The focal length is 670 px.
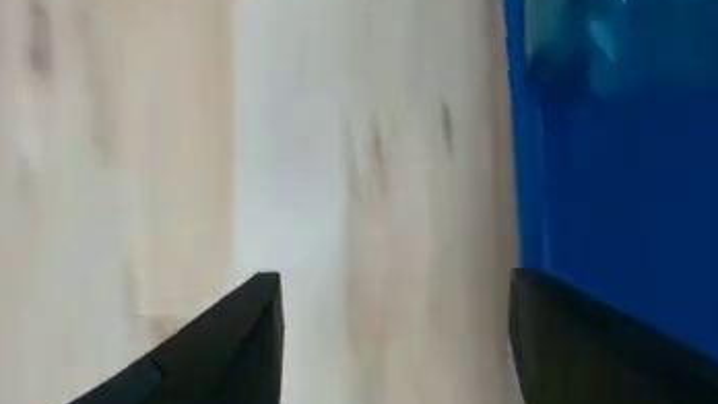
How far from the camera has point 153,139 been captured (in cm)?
25.5

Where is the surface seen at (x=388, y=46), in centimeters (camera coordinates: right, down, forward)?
(1.1, -5.8, 24.7)

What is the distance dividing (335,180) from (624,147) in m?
0.102

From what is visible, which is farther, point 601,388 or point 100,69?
point 100,69

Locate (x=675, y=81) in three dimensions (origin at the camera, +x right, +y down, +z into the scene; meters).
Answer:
(0.110, -0.042, 0.236)

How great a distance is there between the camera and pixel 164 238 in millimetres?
253

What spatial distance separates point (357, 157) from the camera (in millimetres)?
247

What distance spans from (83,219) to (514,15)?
0.580 ft

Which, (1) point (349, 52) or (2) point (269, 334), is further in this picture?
(1) point (349, 52)

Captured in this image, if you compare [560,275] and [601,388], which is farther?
[560,275]

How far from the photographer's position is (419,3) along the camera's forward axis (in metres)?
0.247

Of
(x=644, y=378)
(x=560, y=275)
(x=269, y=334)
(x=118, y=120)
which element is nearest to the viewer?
(x=644, y=378)

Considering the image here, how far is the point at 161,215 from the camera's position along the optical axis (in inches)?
9.96

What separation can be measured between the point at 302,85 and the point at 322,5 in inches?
1.24

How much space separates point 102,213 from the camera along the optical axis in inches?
10.06

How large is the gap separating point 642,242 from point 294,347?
0.128 meters

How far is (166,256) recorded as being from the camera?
25.2cm

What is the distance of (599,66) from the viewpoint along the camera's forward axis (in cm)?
23.9

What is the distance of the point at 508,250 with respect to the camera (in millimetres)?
240

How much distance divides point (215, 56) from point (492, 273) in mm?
131

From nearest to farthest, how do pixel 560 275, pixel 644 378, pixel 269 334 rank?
1. pixel 644 378
2. pixel 269 334
3. pixel 560 275

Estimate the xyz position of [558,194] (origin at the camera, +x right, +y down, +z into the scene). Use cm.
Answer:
(6.8, -0.3, 23.4)

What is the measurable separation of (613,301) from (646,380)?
176 millimetres
